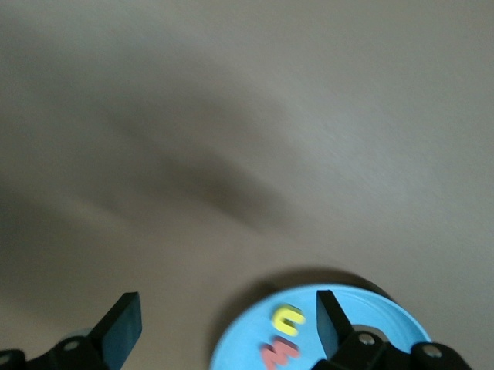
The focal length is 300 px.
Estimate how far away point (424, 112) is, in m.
0.229
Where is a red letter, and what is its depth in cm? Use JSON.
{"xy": [280, 355], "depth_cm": 26.9}
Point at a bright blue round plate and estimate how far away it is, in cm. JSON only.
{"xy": [370, 321], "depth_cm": 26.2}
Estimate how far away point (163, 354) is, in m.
0.284
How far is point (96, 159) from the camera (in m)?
0.245
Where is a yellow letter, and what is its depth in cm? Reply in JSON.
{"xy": [288, 319], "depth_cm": 26.6}
